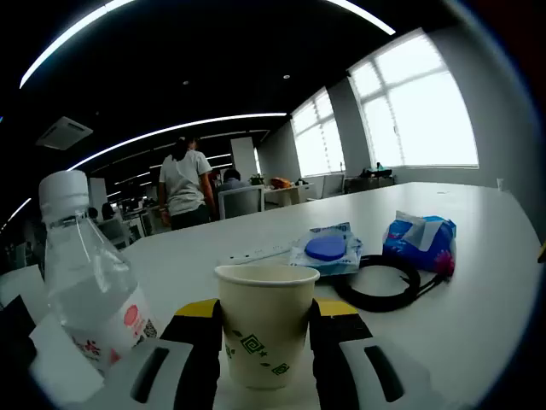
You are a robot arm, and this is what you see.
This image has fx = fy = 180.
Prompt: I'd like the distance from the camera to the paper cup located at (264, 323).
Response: 85 mm

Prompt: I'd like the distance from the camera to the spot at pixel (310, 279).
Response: 93 mm

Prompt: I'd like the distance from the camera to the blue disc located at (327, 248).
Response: 310 mm

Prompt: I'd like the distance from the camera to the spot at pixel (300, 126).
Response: 4805 mm

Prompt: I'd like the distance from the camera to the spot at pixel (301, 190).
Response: 3758 mm

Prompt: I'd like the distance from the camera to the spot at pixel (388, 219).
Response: 484 mm

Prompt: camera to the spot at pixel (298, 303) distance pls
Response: 89 mm

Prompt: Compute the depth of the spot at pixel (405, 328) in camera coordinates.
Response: 120 mm

